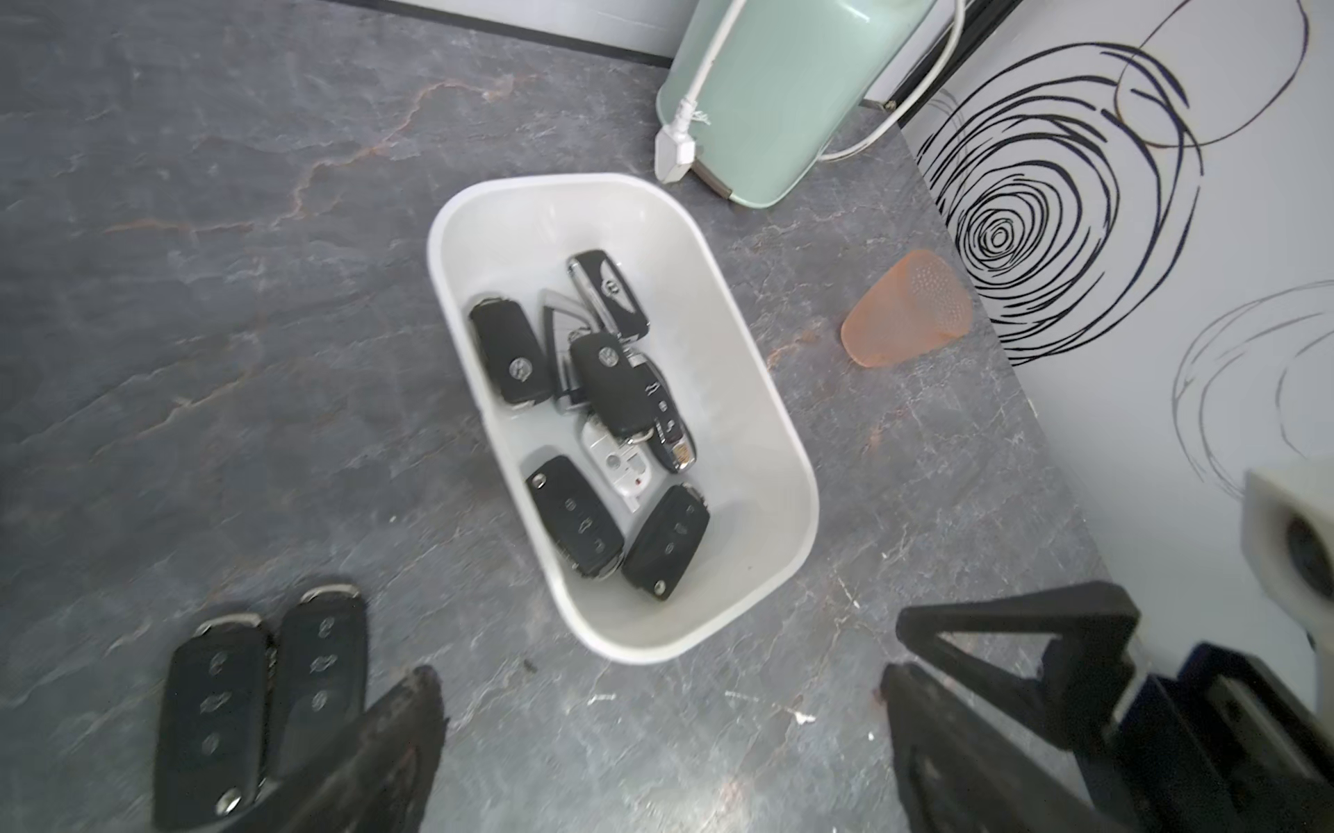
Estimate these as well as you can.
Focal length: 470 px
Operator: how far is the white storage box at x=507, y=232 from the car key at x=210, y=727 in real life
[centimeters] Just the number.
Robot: 25.1
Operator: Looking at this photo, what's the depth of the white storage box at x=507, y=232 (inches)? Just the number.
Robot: 11.0
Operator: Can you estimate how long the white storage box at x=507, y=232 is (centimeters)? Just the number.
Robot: 24.7
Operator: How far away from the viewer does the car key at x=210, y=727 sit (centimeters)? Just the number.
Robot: 18.0
